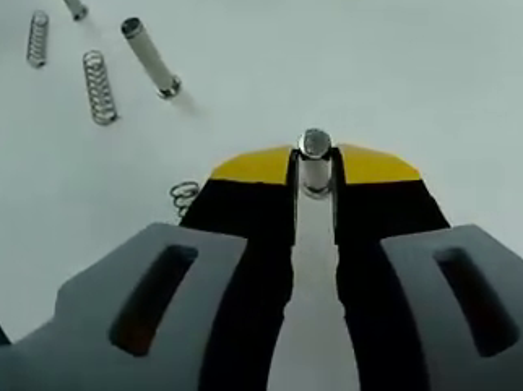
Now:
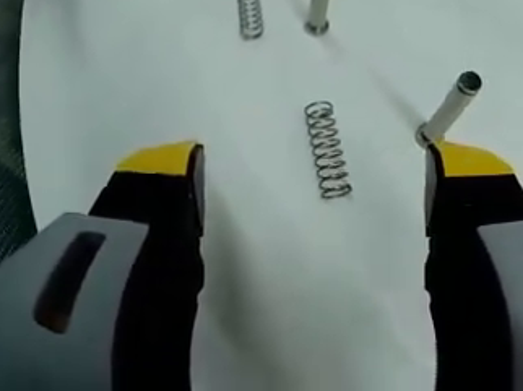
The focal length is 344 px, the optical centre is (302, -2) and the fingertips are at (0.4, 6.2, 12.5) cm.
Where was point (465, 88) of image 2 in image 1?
[310, 156]
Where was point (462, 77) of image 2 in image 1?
[306, 140]
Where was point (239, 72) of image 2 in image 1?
[102, 164]
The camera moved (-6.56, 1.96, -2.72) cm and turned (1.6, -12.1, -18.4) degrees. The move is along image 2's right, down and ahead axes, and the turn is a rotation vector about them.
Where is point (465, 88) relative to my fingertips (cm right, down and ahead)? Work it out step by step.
In image 1: (310, 156)
Lens distortion: too large to triangulate
Estimated depth ≈ 13.7 cm
Right of the camera ≈ 7.2 cm
Down from the camera ≈ 4.0 cm
From the fingertips = (right, down, depth) - fingertips = (7.2, 4.0, 13.7) - (0.4, 6.2, 12.5) = (6.8, -2.2, 1.2) cm
Would closing now pinch that exact spot? no
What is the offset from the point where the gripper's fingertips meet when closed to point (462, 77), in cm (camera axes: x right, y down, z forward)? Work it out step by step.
In image 1: (306, 140)
Lens distortion: too large to triangulate
Estimated depth ≈ 14.1 cm
Right of the camera ≈ 7.2 cm
Down from the camera ≈ 3.5 cm
From the fingertips = (right, down, depth) - fingertips = (7.2, 3.5, 14.1) - (0.4, 6.2, 12.5) = (6.8, -2.7, 1.6) cm
Would closing now pinch that exact spot? no
